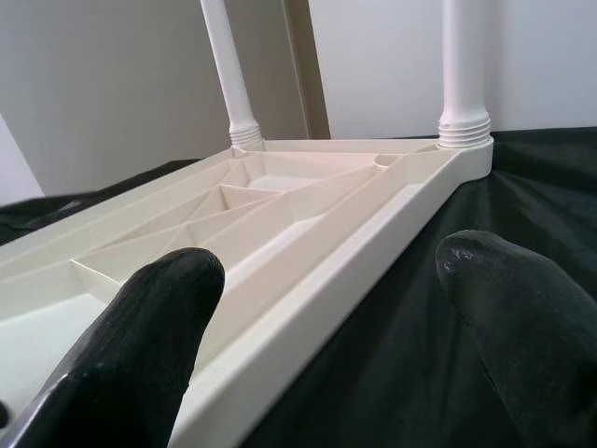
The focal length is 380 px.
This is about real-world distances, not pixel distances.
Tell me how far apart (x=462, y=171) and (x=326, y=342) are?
28.5 cm

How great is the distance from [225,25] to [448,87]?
1.199ft

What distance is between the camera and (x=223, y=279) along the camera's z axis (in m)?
0.103

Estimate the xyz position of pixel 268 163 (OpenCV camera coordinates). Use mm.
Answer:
(-50, -88, 592)

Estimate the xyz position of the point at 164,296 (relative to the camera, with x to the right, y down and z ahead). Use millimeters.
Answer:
(-26, 15, 73)

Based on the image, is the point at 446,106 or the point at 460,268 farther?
the point at 446,106

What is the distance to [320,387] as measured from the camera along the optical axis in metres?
0.197

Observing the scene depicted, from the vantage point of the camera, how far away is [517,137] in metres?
0.440

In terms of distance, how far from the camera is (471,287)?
0.280 feet

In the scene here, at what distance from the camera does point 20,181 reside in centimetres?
85.7

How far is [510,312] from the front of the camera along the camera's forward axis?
0.073 metres

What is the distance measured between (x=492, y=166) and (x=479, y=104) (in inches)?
3.34

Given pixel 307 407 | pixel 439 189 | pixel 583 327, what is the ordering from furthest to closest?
pixel 439 189
pixel 307 407
pixel 583 327

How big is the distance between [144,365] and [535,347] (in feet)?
0.226

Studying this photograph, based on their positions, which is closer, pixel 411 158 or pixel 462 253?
pixel 462 253

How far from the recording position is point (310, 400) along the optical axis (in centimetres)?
19.0

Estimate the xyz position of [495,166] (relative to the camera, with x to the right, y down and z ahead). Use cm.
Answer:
(23.7, -6.4, 45.3)

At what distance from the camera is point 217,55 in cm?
59.5

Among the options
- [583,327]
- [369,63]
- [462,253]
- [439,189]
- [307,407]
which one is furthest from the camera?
[369,63]

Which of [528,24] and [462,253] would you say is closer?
[462,253]

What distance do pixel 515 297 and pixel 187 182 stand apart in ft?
1.574

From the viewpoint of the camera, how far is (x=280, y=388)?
7.74 inches

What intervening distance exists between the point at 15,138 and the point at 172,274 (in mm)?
961
